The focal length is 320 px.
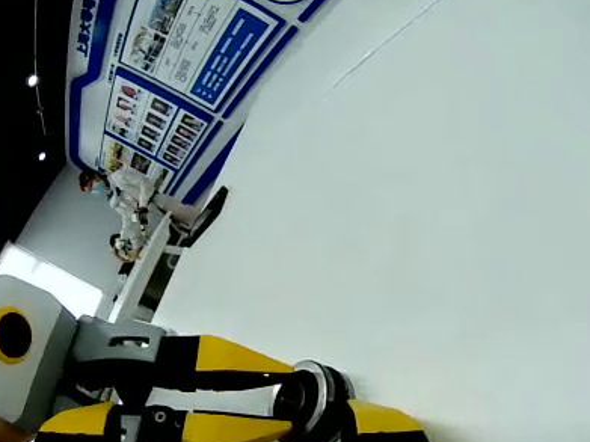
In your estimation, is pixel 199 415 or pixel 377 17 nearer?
pixel 199 415

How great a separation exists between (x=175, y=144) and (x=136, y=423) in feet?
11.244

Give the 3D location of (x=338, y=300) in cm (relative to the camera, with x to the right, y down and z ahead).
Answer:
(2.6, 4.5, 17.8)

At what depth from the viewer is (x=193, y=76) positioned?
7.958ft

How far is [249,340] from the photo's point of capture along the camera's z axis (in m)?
0.233

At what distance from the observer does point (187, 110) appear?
2.784 metres

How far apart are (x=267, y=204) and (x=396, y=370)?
10.92 inches

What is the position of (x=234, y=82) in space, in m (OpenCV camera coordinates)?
(-0.453, -1.170, 2.460)

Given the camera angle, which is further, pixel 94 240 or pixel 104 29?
pixel 94 240

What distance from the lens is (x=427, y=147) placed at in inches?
7.14

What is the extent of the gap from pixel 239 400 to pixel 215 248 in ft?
0.987

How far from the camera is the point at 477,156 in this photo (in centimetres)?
14.3

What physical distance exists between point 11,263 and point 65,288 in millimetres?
900

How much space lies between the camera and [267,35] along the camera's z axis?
2051 mm

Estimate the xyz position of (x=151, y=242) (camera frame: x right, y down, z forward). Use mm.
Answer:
(-938, 129, 1947)

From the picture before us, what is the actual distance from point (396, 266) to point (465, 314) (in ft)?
0.170

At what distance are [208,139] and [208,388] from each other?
3188 mm

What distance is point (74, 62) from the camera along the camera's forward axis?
91.10 inches

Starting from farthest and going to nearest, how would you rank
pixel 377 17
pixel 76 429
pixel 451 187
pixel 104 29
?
pixel 104 29 → pixel 377 17 → pixel 451 187 → pixel 76 429

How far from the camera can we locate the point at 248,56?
7.291ft

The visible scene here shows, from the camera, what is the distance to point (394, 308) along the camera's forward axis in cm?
14.1

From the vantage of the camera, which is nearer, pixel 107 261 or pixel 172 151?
pixel 172 151

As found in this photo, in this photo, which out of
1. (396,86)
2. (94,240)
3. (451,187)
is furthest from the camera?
(94,240)
